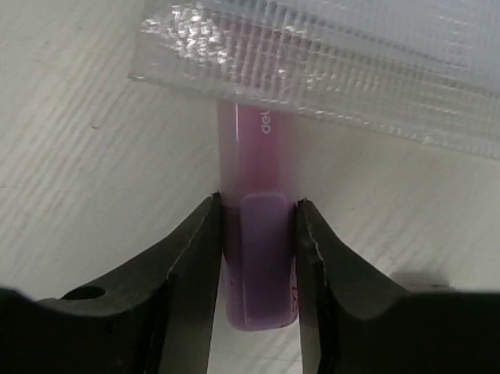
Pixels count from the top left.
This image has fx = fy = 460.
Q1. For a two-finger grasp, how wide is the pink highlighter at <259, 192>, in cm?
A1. 2.0 cm

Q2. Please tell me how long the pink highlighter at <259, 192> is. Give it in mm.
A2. 63 mm

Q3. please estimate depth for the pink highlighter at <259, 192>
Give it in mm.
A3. 132 mm

